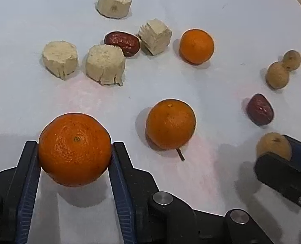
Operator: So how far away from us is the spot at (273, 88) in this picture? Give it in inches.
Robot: Roughly 10.2 inches.
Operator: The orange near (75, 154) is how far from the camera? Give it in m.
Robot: Roughly 0.102 meters.
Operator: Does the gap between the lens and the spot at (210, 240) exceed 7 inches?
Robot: Nope.
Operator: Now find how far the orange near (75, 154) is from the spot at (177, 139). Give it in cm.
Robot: Roughly 7.6 centimeters.
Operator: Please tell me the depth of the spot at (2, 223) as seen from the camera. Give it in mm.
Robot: Roughly 67 millimeters.
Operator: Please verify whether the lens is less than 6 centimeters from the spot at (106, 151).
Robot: Nope.
